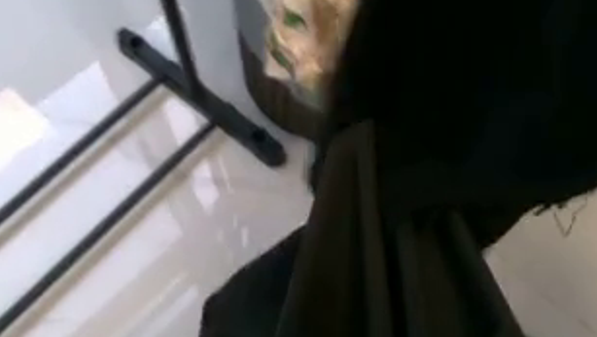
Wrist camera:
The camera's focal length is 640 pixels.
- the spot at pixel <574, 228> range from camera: 103 cm
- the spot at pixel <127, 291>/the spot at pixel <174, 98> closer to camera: the spot at pixel <127, 291>
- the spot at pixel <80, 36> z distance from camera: 120 cm
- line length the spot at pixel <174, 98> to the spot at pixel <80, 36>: 24 cm
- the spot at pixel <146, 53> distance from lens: 114 cm
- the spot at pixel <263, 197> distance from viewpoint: 105 cm
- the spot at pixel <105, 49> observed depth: 119 cm
